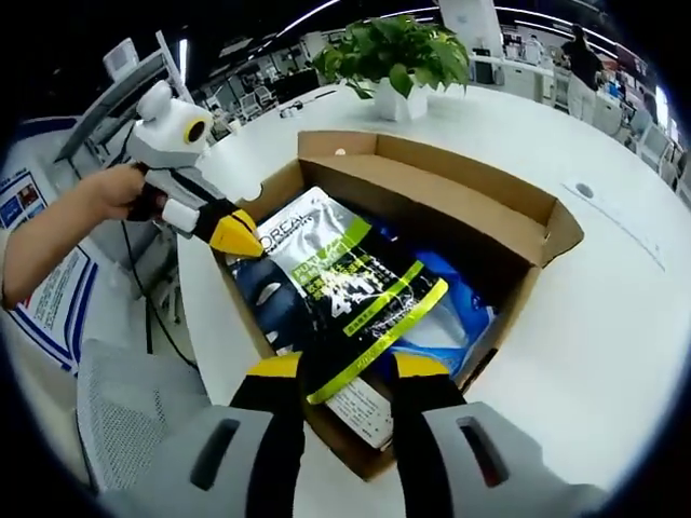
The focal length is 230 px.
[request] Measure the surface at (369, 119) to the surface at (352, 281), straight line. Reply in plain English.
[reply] It's about 56.9 cm.
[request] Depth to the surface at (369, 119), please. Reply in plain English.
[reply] I'd estimate 55.8 cm.
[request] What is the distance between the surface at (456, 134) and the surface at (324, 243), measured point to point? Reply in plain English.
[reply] Roughly 41.0 cm in a straight line.
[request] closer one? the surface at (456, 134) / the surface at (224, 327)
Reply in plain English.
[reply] The closer one is the surface at (224, 327).
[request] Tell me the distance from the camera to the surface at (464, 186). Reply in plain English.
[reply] I'd say 26.3 cm.
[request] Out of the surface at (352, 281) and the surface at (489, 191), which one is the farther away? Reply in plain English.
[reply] Looks like the surface at (489, 191).
